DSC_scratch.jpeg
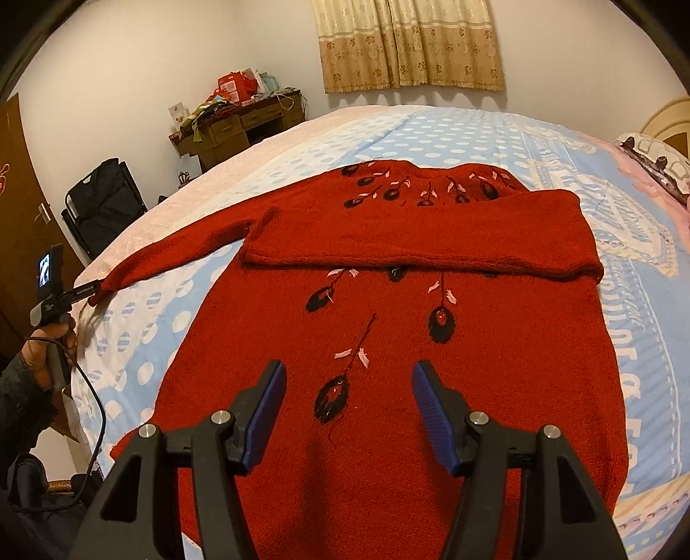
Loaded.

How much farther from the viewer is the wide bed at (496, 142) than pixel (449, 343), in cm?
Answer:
Roughly 31.4 cm.
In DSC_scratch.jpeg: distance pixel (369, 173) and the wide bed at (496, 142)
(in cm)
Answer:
It comes to 38.4 cm.
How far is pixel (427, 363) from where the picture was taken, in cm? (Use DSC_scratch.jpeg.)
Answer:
It's roughly 10.6 cm from the lens.
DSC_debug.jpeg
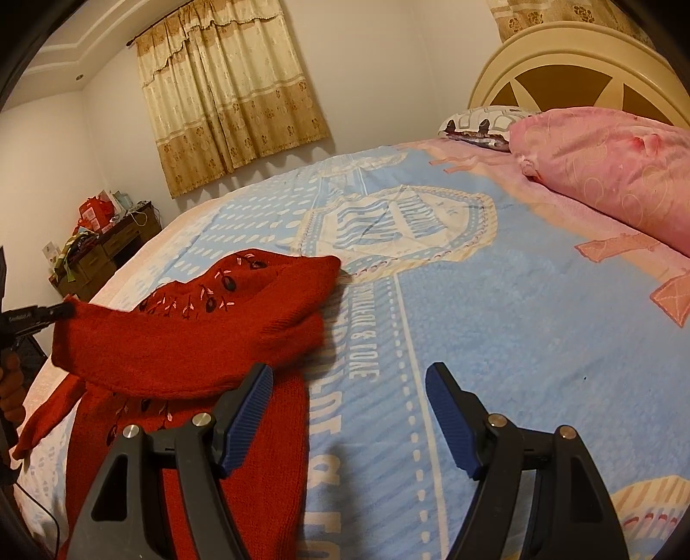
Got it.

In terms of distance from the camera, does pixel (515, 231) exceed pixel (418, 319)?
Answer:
yes
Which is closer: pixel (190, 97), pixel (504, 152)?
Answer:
That's pixel (504, 152).
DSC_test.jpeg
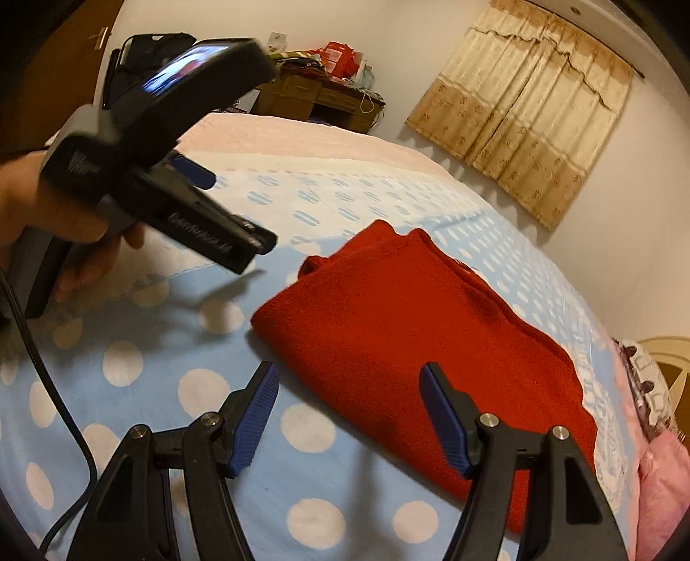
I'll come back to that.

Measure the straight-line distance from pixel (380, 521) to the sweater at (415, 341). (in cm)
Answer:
They're about 13.0 cm apart.
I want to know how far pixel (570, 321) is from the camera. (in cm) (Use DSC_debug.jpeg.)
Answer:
It's 14.0 cm away.
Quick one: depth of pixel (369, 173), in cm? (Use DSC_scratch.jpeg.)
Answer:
37.7 cm.
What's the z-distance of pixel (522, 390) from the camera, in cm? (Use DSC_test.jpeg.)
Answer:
That's 20.6 cm.
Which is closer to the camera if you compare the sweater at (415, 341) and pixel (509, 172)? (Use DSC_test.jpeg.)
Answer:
The sweater at (415, 341), it seems.
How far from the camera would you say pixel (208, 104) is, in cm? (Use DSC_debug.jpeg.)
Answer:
152.4 cm from the camera.
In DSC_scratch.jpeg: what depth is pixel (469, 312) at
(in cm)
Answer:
Pixel (469, 312) sits about 17.9 cm away.
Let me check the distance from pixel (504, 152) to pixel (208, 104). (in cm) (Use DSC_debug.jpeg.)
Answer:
Best guess: 218.3 cm.
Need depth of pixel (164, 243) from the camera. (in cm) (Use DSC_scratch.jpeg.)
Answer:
37.3 cm.
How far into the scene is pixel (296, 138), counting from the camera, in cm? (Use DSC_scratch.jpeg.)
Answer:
75.0 cm from the camera.
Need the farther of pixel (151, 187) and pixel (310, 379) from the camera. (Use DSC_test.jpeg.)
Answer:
Pixel (310, 379), I'd say.
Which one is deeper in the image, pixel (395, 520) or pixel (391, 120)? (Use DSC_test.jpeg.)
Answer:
Pixel (391, 120) is more distant.
